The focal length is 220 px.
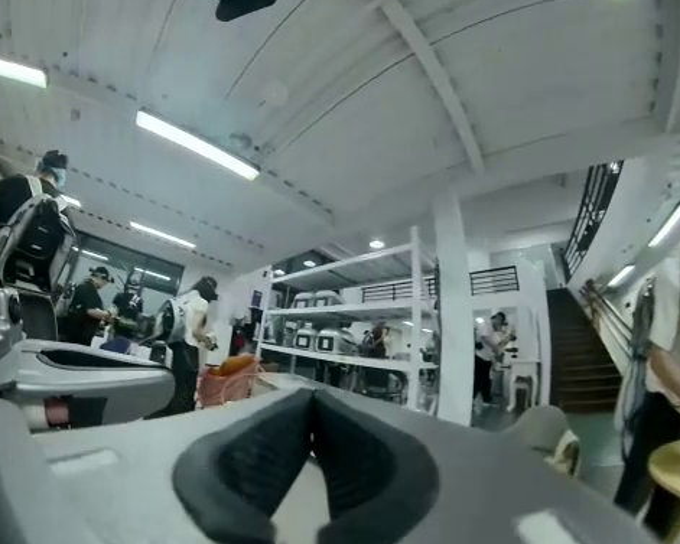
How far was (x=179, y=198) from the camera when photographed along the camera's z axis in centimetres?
279.2

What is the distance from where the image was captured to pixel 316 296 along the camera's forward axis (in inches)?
95.46

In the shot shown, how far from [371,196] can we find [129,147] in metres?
3.189

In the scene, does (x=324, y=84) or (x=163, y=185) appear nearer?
(x=324, y=84)

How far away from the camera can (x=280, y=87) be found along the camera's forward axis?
120.1 centimetres

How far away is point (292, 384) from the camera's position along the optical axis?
2210 millimetres

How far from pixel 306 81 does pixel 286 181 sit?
1.274 meters

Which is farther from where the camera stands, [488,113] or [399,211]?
[399,211]

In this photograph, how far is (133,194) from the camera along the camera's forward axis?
255.8 centimetres

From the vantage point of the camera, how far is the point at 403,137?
1.875 m

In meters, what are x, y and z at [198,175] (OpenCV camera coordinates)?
(-1.823, -1.303, 2.366)

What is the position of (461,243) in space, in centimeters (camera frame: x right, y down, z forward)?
(113.6, -27.2, 192.7)

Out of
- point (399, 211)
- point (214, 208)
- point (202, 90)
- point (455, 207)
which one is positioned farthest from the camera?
point (214, 208)

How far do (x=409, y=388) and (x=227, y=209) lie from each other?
3391mm

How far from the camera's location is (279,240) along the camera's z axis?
403.9cm

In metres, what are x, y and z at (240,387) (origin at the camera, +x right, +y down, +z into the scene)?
(-1.151, 1.374, 2.199)

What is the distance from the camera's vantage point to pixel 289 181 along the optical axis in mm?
2532

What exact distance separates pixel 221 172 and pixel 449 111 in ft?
8.220

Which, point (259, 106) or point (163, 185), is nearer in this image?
point (259, 106)

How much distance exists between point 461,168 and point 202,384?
3.673m

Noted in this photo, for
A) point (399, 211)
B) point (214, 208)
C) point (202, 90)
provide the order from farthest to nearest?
point (214, 208), point (399, 211), point (202, 90)

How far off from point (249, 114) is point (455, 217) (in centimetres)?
218.8

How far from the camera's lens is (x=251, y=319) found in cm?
578.6
